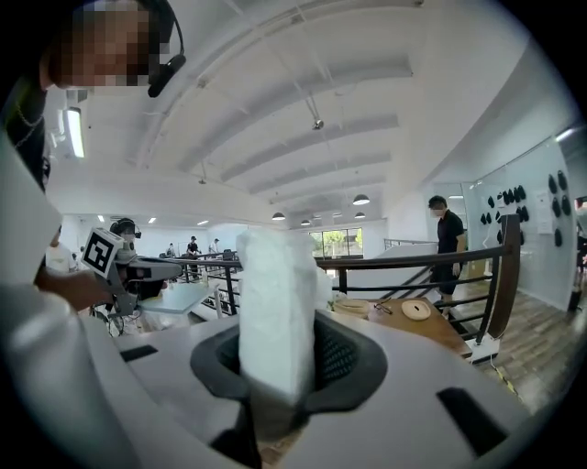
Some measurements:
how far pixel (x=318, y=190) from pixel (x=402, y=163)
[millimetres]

Approx. 3446 millimetres.

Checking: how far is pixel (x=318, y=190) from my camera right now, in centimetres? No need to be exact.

Approx. 577 centimetres.

